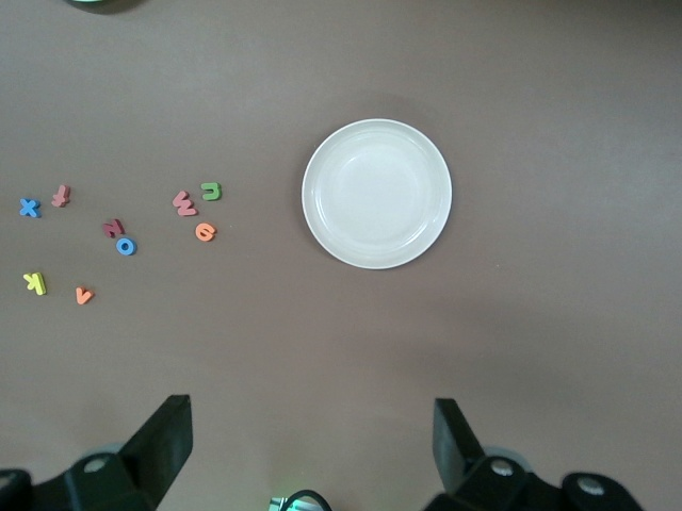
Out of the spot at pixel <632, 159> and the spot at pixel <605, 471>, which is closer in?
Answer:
spot at pixel <632, 159>
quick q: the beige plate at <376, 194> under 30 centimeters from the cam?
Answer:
Nope
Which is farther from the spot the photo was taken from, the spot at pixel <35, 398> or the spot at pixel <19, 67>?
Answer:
spot at pixel <35, 398>
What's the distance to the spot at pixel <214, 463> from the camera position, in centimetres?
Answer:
67.4
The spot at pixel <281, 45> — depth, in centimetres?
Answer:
53.7
